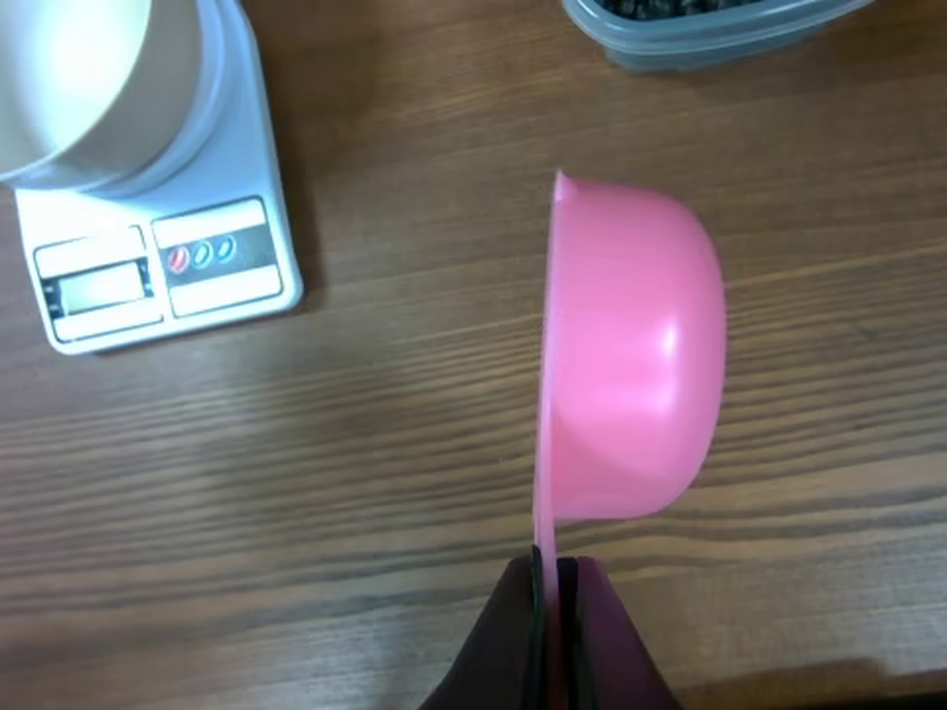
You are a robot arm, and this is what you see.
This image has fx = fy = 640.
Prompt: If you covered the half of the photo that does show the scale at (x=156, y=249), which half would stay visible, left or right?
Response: right

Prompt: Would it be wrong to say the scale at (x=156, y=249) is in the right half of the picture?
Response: yes

